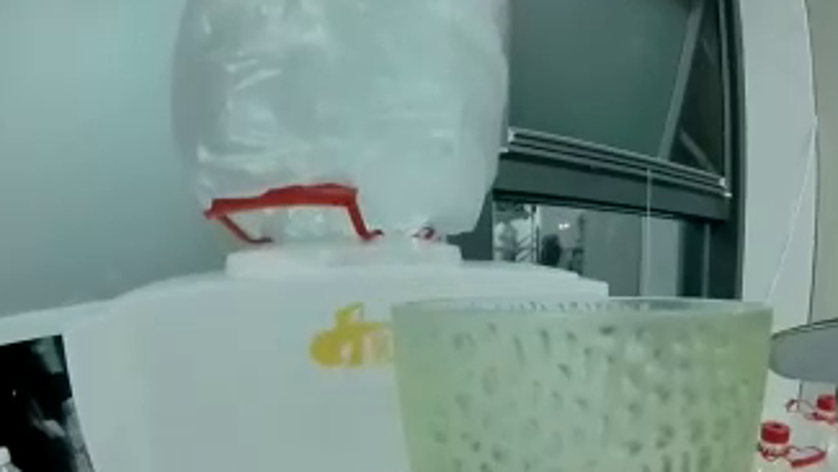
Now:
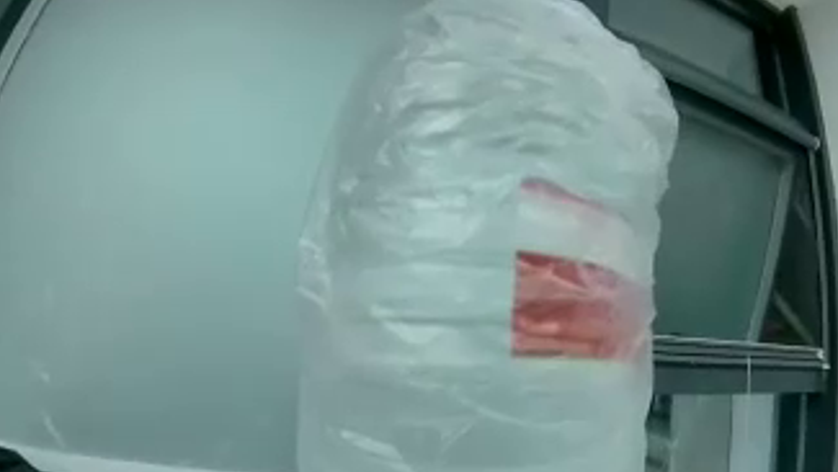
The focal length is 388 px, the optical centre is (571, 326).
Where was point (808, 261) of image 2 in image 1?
[713, 96]
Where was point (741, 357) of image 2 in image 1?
[642, 169]
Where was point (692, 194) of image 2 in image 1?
[596, 19]
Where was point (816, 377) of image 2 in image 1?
[718, 204]
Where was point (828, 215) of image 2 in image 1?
[735, 54]
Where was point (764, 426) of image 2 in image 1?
[670, 261]
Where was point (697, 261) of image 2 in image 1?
[600, 84]
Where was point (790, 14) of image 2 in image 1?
out of view
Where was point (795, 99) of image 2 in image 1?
out of view
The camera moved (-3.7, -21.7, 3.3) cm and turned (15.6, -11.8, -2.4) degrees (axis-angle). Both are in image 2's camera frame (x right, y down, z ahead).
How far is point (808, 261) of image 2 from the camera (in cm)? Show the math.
Match in image 1: (713, 96)
Lens distortion: too large to triangulate
Estimated depth ≈ 121.6 cm
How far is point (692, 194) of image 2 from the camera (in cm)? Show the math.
Match in image 1: (596, 19)
Lens distortion: too large to triangulate
Estimated depth ≈ 112.2 cm
